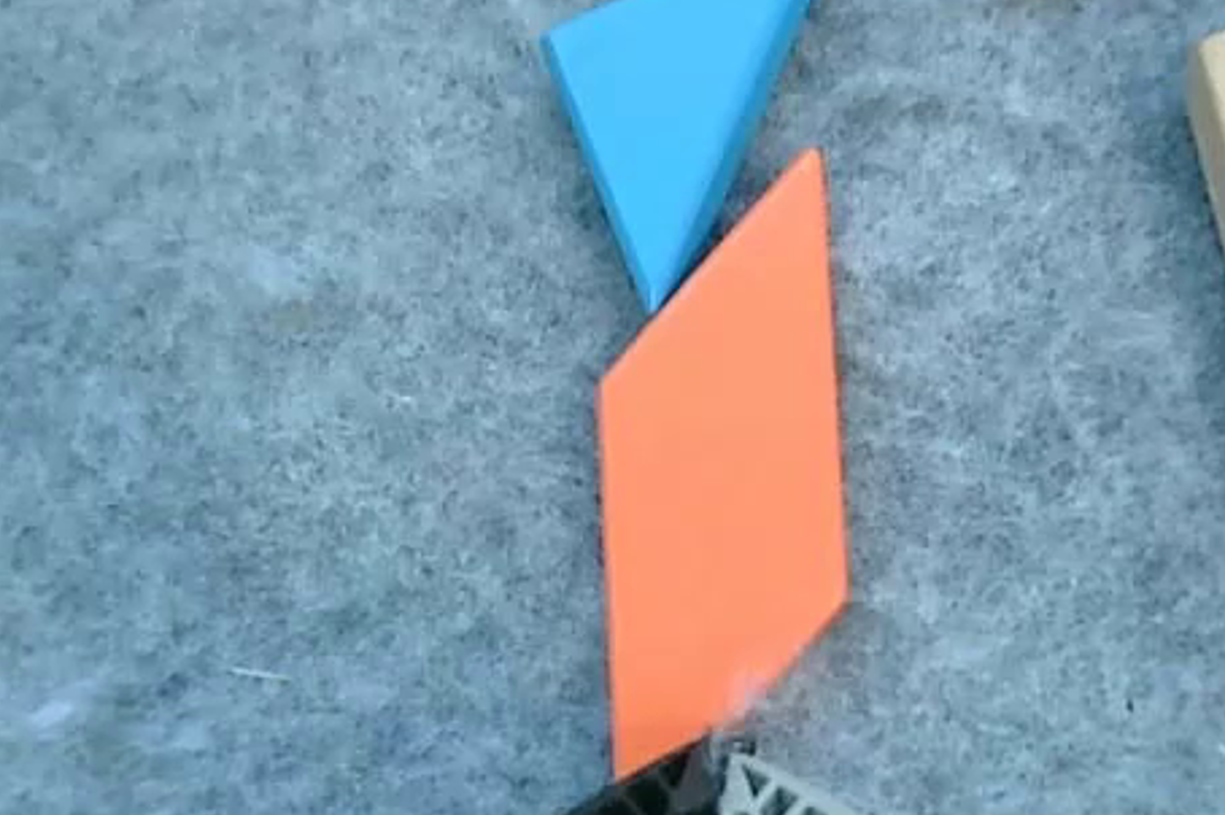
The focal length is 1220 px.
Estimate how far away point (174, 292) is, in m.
0.141
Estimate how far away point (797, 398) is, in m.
0.124
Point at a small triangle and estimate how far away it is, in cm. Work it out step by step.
Pixel: (681, 85)
Endpoints: (543, 44), (754, 134)
Apparent size = sqrt((754 - 543)**2 + (134 - 44)**2) = 229 px
Actual size ~ 2.5 cm
Distance from the camera = focal length * actual size / apparent size = 1220 * 2.5 / 229 = 13.3 cm
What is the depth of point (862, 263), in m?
0.133
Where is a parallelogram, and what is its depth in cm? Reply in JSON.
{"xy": [719, 470], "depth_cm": 12.4}
